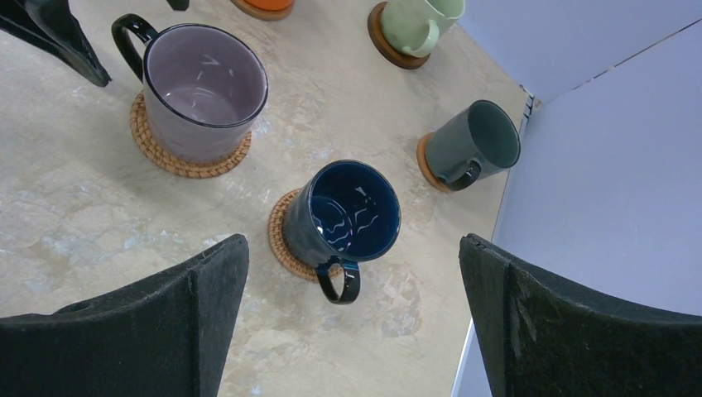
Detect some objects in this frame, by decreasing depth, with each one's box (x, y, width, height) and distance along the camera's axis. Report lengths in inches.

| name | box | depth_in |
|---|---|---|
| brown wooden coaster | [368, 2, 62, 67] | 20.1 |
| brown wooden coaster | [416, 132, 36, 61] | 19.0 |
| dark green mug | [425, 100, 96, 91] | 18.5 |
| light green mug | [381, 0, 84, 58] | 18.5 |
| dark blue mug | [283, 160, 118, 144] | 15.0 |
| woven coaster | [267, 189, 76, 94] | 13.8 |
| purple mug | [112, 14, 156, 150] | 13.1 |
| woven coaster | [130, 92, 122, 87] | 12.5 |

